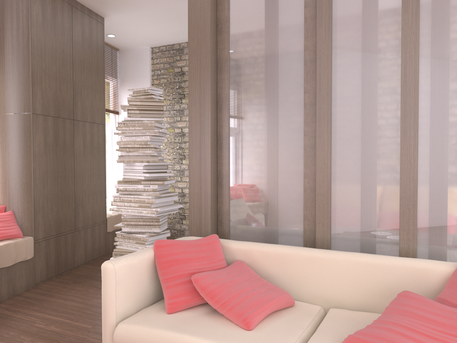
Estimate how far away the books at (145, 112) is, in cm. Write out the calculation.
Edge pixels: (127, 111), (163, 112)
Physical size ≈ 39.3 cm
Apparent size = √((163 − 127)² + (112 − 111)²) = 36 px
Focal length ≈ 400 px
Depth = focal length × physical size ÷ apparent size = 400 × 39.3 ÷ 36 = 436.7 cm
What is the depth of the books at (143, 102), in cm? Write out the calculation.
Edge pixels: (128, 102), (163, 103)
Physical size ≈ 37.7 cm
Apparent size = √((163 − 128)² + (103 − 102)²) = 35 px
Depth = focal length × physical size ÷ apparent size = 400 × 37.7 ÷ 35 = 430.9 cm
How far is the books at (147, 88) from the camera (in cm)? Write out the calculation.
Edge pixels: (128, 89), (163, 89)
Physical size ≈ 36.9 cm
Apparent size = 163 − 128 = 35 px
Depth = focal length × physical size ÷ apparent size = 400 × 36.9 ÷ 35 = 421.7 cm
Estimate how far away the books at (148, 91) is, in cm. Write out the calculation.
Edge pixels: (132, 92), (162, 92)
Physical size ≈ 31.6 cm
Apparent size = 162 − 132 = 30 px
Depth = focal length × physical size ÷ apparent size = 400 × 31.6 ÷ 30 = 421.3 cm
